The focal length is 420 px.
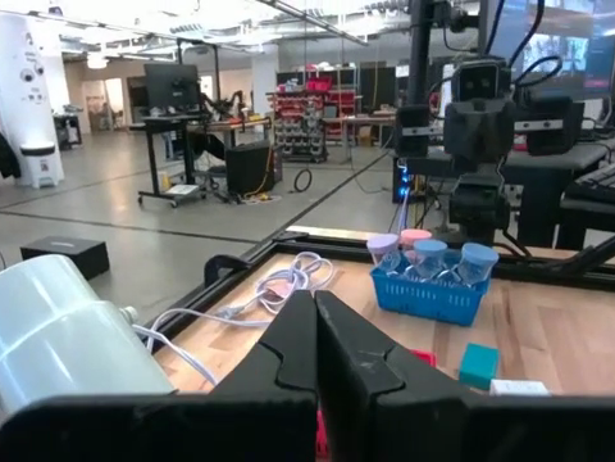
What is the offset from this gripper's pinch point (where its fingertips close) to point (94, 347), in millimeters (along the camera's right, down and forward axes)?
(-158, 64, 180)

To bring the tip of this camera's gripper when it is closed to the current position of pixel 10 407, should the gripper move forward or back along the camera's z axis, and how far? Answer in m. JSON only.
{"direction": "forward", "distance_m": 0.157}

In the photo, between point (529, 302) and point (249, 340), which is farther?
point (529, 302)

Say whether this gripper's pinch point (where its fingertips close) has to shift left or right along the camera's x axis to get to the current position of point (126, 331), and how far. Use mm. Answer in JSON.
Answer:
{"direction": "left", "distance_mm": 148}

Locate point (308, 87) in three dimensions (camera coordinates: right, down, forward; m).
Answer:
(-0.002, -1.769, 5.164)

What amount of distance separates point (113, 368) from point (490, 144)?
0.42 meters

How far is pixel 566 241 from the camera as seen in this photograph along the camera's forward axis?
3.154 feet

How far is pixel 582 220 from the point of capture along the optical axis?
36.08 inches

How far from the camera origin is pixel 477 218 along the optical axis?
68.5 centimetres

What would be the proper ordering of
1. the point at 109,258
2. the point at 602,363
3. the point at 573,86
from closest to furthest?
1. the point at 602,363
2. the point at 573,86
3. the point at 109,258

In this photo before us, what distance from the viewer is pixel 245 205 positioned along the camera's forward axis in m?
4.27

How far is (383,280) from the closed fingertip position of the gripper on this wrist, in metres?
0.49

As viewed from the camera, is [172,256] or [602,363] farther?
[172,256]

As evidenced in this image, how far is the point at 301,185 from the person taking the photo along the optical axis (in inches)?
197.97

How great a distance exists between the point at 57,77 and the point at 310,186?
11.699 feet

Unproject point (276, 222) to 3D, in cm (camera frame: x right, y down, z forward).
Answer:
(-28.9, -7.4, 373.6)

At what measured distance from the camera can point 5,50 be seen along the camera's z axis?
4.21 meters

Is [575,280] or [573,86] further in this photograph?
[573,86]

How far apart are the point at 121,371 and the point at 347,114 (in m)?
5.30

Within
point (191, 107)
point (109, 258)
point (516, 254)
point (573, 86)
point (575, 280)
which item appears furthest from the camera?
point (191, 107)

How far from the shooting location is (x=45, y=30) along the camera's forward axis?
492.2 cm

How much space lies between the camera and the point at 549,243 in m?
0.98

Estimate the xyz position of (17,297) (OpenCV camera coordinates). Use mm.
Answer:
(-210, 48, 283)

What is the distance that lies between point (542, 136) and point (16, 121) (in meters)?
5.40

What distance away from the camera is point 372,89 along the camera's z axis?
17.184 ft

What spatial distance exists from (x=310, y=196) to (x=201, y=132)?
53.31 inches

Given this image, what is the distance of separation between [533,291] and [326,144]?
5002 millimetres
